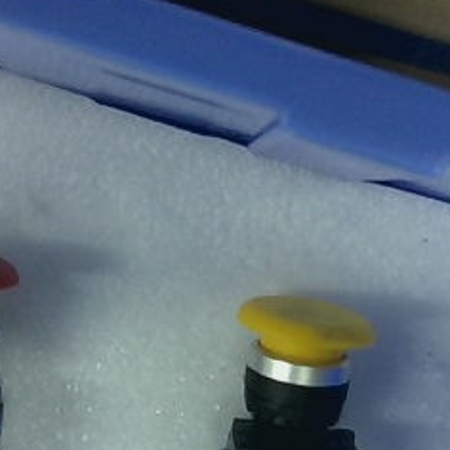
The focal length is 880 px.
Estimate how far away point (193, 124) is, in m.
0.240
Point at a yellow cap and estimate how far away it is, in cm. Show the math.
Location: (304, 330)
Edge pixels: (243, 323), (373, 340)
Size in the image = √((373 - 243)² + (340 - 323)²) = 131 px
Actual size ≈ 3.6 cm
Depth = focal length · actual size / size in the image = 880 · 3.6 / 131 = 24.2 cm
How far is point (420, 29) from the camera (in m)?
0.282
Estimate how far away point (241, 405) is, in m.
0.271
